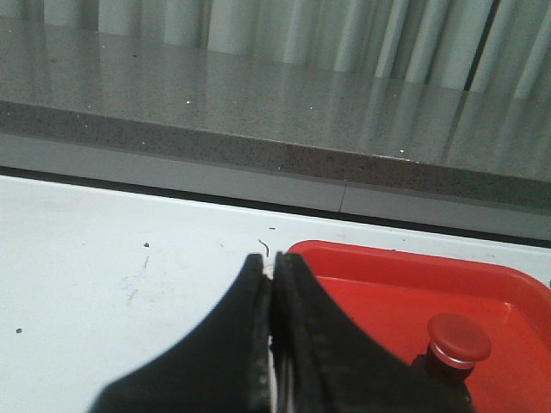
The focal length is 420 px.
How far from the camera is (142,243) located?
44.3 cm

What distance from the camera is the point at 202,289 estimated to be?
0.391m

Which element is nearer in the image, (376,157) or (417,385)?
(417,385)

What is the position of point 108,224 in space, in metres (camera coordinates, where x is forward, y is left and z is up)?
(0.466, 0.184, -0.041)

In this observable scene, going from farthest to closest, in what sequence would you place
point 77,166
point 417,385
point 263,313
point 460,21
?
point 460,21
point 77,166
point 263,313
point 417,385

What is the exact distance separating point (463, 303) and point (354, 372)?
0.412 metres

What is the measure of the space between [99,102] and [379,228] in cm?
39.7

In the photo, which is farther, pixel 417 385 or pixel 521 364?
pixel 521 364

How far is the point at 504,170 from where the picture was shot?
0.536 meters

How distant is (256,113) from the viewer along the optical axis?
620 millimetres

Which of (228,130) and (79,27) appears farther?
(79,27)

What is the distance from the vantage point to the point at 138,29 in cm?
112.4

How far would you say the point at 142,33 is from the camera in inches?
44.48

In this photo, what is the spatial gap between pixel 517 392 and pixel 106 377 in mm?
309

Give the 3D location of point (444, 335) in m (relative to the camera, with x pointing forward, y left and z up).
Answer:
(0.268, -0.106, -0.093)

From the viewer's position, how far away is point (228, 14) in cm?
107.5

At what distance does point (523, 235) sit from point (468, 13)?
2.362 feet

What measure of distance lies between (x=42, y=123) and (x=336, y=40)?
799 millimetres

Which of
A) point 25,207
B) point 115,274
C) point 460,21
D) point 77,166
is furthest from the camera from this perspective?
point 460,21

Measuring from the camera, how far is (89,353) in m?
0.311

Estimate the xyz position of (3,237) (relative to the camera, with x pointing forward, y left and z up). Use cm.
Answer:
(42.2, 27.0, -4.9)

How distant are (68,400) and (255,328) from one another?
0.259 m

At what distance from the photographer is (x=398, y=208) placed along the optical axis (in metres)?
0.555
